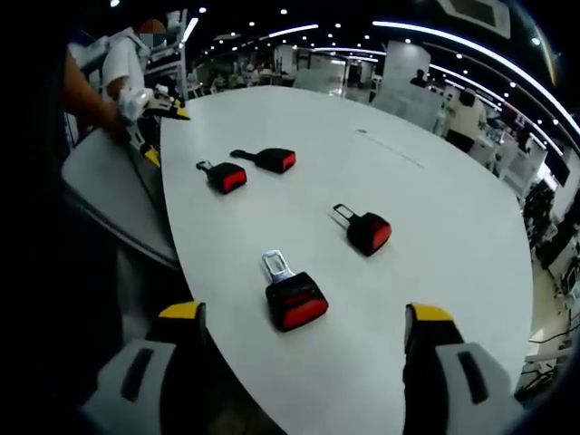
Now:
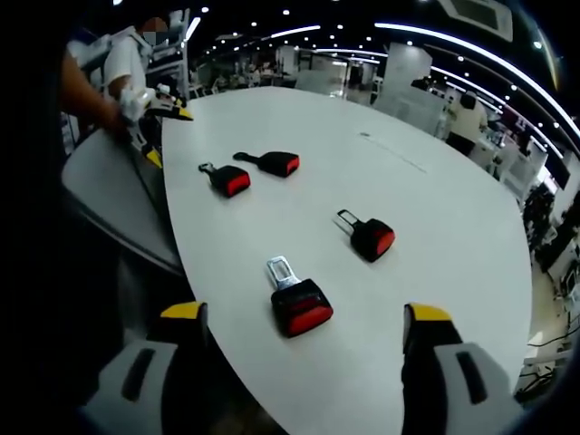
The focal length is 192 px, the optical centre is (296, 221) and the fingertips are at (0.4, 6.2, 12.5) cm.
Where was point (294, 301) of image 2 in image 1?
[289, 294]
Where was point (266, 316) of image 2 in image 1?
[261, 310]
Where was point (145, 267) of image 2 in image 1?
[142, 260]
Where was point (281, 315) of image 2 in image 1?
[275, 309]
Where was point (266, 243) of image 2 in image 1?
[263, 238]
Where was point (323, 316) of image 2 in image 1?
[318, 310]
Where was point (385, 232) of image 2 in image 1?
[381, 226]
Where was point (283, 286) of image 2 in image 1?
[277, 280]
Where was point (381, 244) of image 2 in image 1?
[378, 238]
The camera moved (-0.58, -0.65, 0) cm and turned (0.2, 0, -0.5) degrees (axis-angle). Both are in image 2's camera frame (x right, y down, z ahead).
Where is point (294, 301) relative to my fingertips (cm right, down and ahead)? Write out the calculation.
In image 1: (289, 294)
Lens distortion: small
Without the rotation = (289, 294) rotated by (-0.2, 0, 0.5) degrees = (288, 295)
Disparity in x = 288 - 294 = -6 px, too small to triangulate
Depth ≈ 16.9 cm
Right of the camera ≈ -0.1 cm
Down from the camera ≈ 7.4 cm
Offset = (right, down, depth) - fingertips = (-0.1, 7.4, 16.9) - (0.4, 6.2, 12.5) = (-0.5, 1.2, 4.4) cm
Between the fingers? no
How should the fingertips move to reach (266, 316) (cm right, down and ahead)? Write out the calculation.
In image 1: (261, 310)
Lens distortion: small
Without the rotation = (261, 310) rotated by (-0.2, 0, 0.5) degrees = (260, 311)
Disparity in x = 260 - 266 = -6 px, too small to triangulate
Depth ≈ 18.1 cm
Right of the camera ≈ -3.1 cm
Down from the camera ≈ 9.9 cm
Offset = (right, down, depth) - fingertips = (-3.1, 9.9, 18.1) - (0.4, 6.2, 12.5) = (-3.5, 3.7, 5.6) cm
Between the fingers? no
